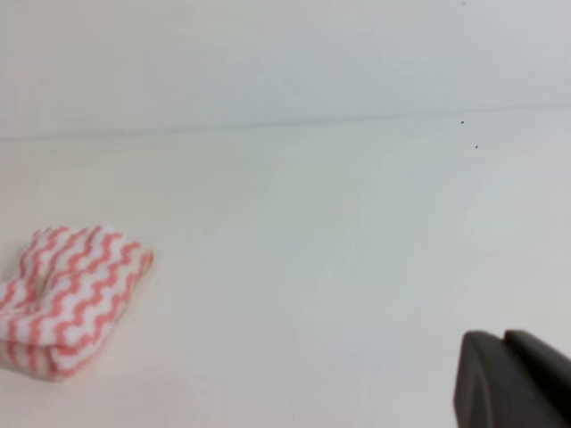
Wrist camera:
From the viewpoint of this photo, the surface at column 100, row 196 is 46.6 cm away.
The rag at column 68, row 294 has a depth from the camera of 33.7 cm.
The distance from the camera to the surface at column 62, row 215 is 44.5 cm.
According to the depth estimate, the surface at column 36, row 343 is 30.9 cm from the camera.
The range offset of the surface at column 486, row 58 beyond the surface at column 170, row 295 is 17.2 cm.
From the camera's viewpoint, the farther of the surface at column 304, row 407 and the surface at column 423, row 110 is the surface at column 423, row 110.
